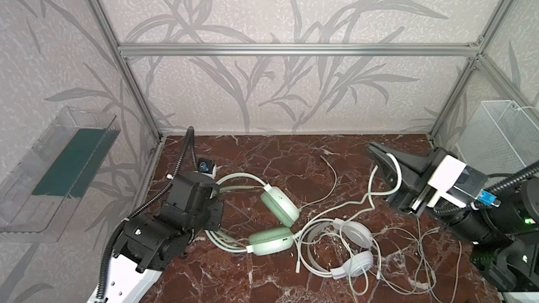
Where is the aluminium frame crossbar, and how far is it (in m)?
(451, 50), 0.965 m
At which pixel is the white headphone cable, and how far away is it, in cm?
(403, 261), 89.3 cm
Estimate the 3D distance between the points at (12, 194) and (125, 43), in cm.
57.2
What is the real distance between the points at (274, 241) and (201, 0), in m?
0.730
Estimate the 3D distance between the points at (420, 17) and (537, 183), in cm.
75.0
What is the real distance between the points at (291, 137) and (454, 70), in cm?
65.4
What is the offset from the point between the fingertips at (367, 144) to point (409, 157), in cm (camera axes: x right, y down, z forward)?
4.9, 1.9, -2.3
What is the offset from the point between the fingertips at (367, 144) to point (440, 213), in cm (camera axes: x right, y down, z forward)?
9.5, 9.5, -1.2
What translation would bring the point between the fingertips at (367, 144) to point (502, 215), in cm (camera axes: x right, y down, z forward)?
14.3, 8.8, -6.2
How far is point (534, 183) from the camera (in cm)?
34.1
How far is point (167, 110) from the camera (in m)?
1.174
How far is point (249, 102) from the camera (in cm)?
115.4
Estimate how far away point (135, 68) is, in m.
1.030
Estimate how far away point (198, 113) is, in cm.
119.9
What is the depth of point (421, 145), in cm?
121.7
